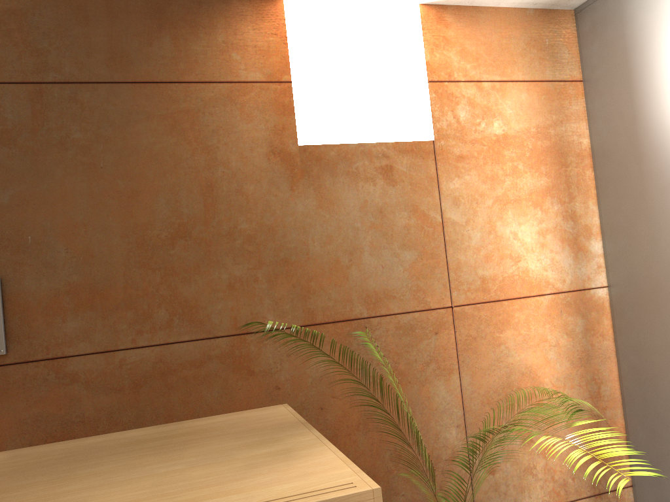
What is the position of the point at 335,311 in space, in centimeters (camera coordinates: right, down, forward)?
(0, 24, 231)

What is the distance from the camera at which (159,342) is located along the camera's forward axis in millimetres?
2110

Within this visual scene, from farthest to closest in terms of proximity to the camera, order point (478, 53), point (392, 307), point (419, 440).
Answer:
1. point (478, 53)
2. point (392, 307)
3. point (419, 440)

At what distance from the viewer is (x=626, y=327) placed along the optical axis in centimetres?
260

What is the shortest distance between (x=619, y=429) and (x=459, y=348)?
0.90 meters

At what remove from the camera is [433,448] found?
239 cm

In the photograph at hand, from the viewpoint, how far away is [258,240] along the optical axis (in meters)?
2.24

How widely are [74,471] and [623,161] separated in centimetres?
241

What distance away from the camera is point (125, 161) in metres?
2.12

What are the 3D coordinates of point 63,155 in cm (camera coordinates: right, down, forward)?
(-96, -34, 206)

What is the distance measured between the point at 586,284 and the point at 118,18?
226cm

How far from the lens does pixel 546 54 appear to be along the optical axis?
2.68 meters

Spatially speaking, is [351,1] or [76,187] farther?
[351,1]

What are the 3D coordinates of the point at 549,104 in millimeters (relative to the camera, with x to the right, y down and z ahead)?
(985, -675, 2667)

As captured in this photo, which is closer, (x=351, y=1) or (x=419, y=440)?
(x=419, y=440)

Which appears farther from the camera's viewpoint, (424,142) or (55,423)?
(424,142)

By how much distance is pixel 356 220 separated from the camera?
2358mm

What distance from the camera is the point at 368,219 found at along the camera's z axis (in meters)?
2.37

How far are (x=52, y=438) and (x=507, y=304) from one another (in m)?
1.85

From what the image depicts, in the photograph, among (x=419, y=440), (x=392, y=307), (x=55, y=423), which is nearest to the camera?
(x=55, y=423)

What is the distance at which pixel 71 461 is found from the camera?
5.68 feet

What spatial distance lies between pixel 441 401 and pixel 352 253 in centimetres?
72

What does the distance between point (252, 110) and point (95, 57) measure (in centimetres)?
59
